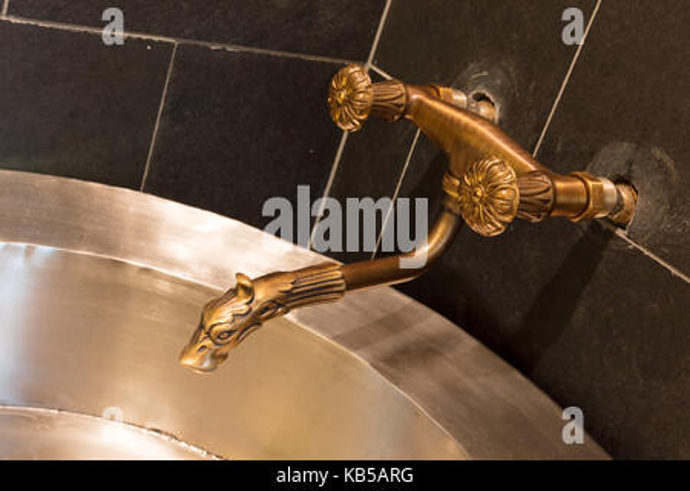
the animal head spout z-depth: 0.652 m
